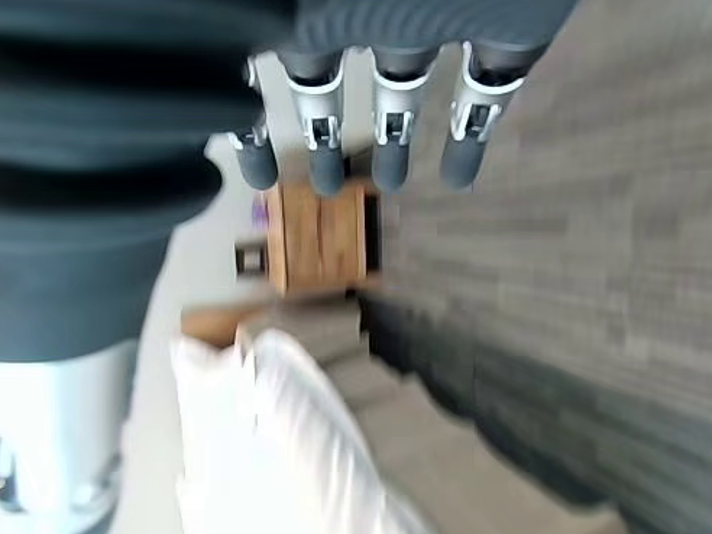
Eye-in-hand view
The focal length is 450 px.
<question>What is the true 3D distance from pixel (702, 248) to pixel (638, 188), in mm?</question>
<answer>121mm</answer>
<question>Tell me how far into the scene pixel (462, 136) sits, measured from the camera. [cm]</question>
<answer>14.9cm</answer>
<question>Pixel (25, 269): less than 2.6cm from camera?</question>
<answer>no</answer>
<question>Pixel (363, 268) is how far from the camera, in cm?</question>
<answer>152.2cm</answer>
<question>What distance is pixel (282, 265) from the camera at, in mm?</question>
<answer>1402mm</answer>
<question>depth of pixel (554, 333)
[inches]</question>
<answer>35.5in</answer>
